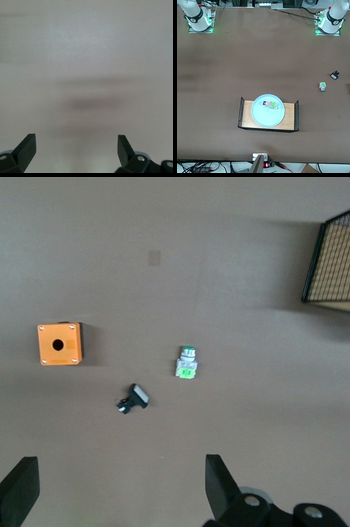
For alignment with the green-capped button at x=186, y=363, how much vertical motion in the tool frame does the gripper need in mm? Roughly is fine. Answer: 9 millimetres up
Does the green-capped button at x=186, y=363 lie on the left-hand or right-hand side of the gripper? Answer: Right
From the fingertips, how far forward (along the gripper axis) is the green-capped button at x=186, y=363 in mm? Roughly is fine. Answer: ~414 millimetres
